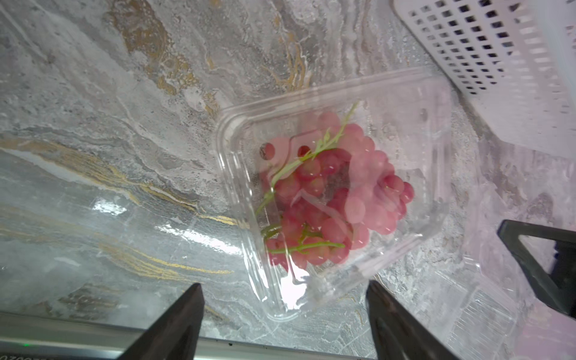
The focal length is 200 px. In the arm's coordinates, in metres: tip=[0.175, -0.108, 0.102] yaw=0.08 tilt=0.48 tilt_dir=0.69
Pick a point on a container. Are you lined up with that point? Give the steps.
Container: at (273, 133)
Going straight down, the gripper lands at: (244, 217)
Gap right in the picture ≈ 0.028 m
Gap up in the picture ≈ 0.068 m
Picture right, in the arm's axes = (cos(yaw), sin(yaw)) = (cos(0.08), sin(0.08)) = (0.997, 0.080)
Picture up, in the arm's axes = (-sin(yaw), cos(yaw)) = (-0.080, 0.997)
Move = gap right × picture right + gap up × picture up = 0.028 × (0.997, 0.080) + 0.068 × (-0.080, 0.997) = (0.022, 0.070) m
Goal = tip + move = (0.175, -0.108) + (0.022, 0.070) = (0.197, -0.038) m
Distance to move = √(0.022² + 0.070²) = 0.073 m
Lined up (within 0.02 m)? 0.073 ≥ 0.02, so no
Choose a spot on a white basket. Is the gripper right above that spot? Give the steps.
White basket: at (502, 45)
Going straight down, the gripper lands at: (244, 217)
Gap right in the picture ≈ 0.197 m
Gap up in the picture ≈ 0.132 m
Picture right, in the arm's axes = (cos(yaw), sin(yaw)) = (cos(0.08), sin(0.08)) = (0.997, 0.080)
Picture up, in the arm's axes = (-sin(yaw), cos(yaw)) = (-0.080, 0.997)
Move = gap right × picture right + gap up × picture up = 0.197 × (0.997, 0.080) + 0.132 × (-0.080, 0.997) = (0.186, 0.147) m
Goal = tip + move = (0.175, -0.108) + (0.186, 0.147) = (0.361, 0.039) m
Distance to move = √(0.186² + 0.147²) = 0.237 m
Lined up (within 0.02 m)? 0.237 ≥ 0.02, so no
